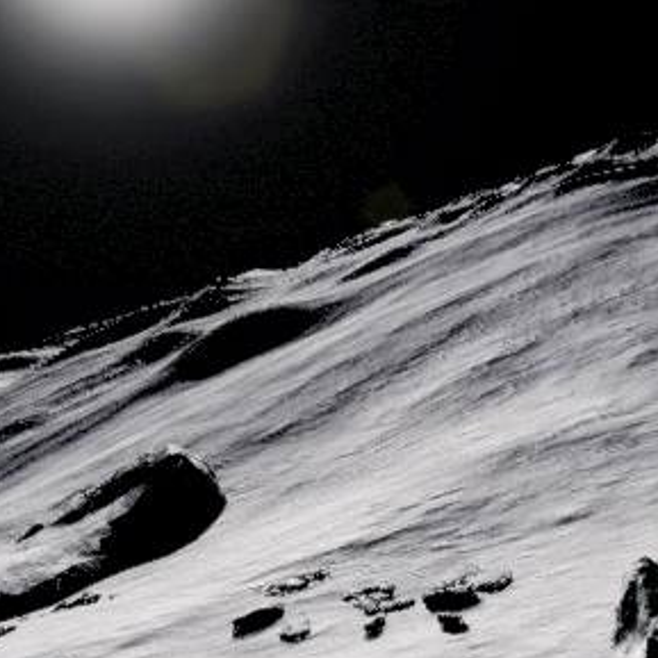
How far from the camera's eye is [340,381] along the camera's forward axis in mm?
81103

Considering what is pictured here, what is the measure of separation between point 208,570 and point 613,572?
18906mm

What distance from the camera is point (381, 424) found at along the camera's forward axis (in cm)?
5665

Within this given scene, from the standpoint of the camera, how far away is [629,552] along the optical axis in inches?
679

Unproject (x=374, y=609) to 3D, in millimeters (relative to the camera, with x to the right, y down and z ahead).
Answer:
(1282, 6845, 18351)

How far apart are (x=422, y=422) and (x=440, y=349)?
76.0 feet

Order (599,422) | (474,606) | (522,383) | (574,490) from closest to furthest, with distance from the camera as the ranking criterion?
(474,606) → (574,490) → (599,422) → (522,383)

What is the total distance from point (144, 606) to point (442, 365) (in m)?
43.0

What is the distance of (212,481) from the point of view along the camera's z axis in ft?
179

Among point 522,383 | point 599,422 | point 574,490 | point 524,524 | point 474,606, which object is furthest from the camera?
point 522,383

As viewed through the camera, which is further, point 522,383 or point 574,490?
point 522,383

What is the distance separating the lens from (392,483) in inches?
1365

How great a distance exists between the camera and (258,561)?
29001 millimetres

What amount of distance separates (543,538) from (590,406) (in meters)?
15.9

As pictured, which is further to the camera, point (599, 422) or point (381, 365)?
point (381, 365)

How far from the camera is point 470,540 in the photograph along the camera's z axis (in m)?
22.5

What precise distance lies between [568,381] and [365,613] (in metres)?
28.3

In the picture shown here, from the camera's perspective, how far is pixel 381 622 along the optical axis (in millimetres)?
17118

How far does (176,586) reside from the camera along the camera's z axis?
1179 inches

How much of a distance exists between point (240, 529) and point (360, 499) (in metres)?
9.97

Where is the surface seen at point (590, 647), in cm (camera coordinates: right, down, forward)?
(465, 560, 1246)

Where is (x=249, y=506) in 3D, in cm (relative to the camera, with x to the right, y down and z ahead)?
(-468, 1161, 5043)
